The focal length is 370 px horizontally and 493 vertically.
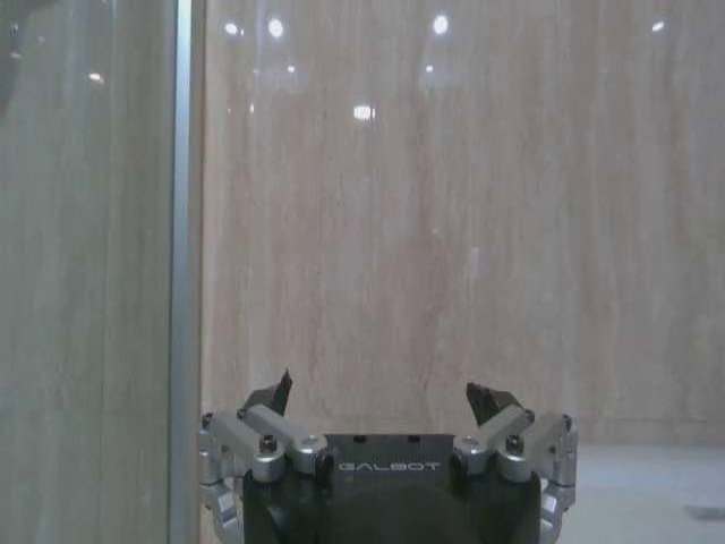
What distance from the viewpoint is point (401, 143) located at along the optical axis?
58.6cm

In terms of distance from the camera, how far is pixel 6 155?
612 millimetres

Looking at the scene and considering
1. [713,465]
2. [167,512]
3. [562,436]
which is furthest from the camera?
[167,512]

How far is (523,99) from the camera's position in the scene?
1.894 feet

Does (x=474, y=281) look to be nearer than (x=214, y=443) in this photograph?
No

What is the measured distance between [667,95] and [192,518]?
0.889m

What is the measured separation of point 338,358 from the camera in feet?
1.886

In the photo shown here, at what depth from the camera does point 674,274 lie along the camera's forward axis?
1.805 feet

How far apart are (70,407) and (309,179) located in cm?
46.6

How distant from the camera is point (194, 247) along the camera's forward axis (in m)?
0.571

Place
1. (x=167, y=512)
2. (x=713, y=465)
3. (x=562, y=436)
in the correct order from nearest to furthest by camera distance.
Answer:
(x=562, y=436) → (x=713, y=465) → (x=167, y=512)

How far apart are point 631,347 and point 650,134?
9.93 inches

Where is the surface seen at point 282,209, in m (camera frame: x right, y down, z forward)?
(-0.134, -0.090, 0.596)

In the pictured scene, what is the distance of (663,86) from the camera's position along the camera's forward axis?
0.565 m

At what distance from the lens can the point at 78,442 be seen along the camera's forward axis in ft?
1.876

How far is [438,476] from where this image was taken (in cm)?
12.3

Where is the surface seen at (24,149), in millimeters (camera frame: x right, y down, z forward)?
(-572, -170, 611)

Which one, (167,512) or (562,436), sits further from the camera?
(167,512)

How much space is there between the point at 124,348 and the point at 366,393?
0.387 meters

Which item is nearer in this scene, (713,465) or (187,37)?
(713,465)

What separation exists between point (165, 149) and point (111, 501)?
16.75 inches

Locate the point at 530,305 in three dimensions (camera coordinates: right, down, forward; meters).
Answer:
(0.257, 0.026, 0.561)

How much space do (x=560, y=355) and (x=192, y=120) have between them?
63.6 cm
